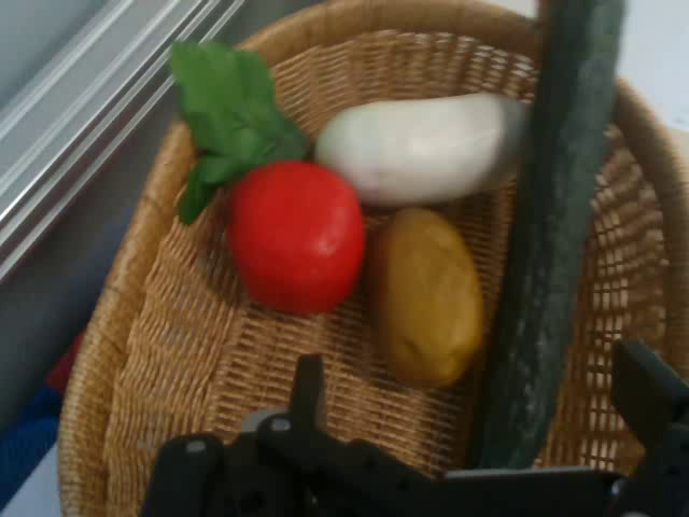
Prompt: Measure longest side of the potato.
Response: 8.9 cm.

Prompt: For a 2 cm opening, is the potato narrow enough? Reply YES or NO.
Response: NO.

Prompt: Between the tomato near (297, 237) and the cucumber near (554, 237), what's the distance?
Response: 12.0 cm.

